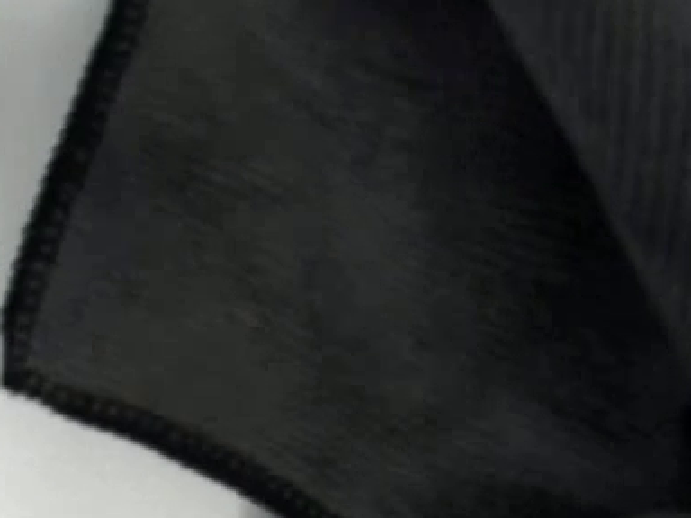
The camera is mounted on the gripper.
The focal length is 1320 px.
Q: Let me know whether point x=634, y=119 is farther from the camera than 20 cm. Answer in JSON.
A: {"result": false}
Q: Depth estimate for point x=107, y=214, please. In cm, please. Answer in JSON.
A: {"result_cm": 21.3}
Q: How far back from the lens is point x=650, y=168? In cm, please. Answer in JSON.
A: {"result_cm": 14.3}
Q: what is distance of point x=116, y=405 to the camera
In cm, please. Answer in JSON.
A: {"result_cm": 21.2}
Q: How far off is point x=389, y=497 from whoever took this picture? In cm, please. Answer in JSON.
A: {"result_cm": 19.6}
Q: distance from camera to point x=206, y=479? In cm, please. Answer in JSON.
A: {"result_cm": 22.6}
